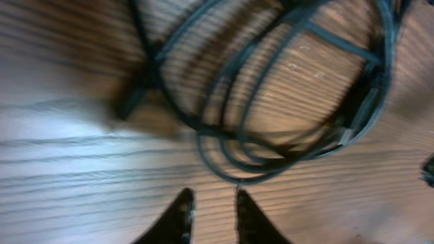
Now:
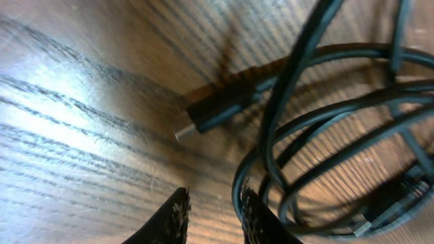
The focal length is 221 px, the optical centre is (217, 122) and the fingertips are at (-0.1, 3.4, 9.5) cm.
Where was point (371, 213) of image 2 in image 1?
[348, 120]
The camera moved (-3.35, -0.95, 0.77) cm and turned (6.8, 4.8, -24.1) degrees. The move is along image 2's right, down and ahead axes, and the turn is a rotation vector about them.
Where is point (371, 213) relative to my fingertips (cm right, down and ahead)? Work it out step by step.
Same point in image 1: (348, 120)
Lens distortion: small
Without the rotation = (348, 120) rotated by (-6.8, -4.8, 24.1) degrees = (311, 194)
Shift in x = 311 - 371 = -60 px
Pixels from centre = 311 - 217 = 94 px
Depth = (focal length * move right - pixels from centre * move ahead) / shift = (221 * (-3.35) - 94 * 0.77) / (-60) = (-740.35 - 72.38) / (-60) = -812.73 / (-60) = 13.5 cm
Right of the camera ≈ 9.6 cm
Down from the camera ≈ 5.6 cm
From the fingertips = (right, down, depth) - fingertips = (9.6, 5.6, 13.5) - (-0.1, 3.4, 9.5) = (9.7, 2.2, 4.0) cm
If I closed now, would that point be between the fingertips? no
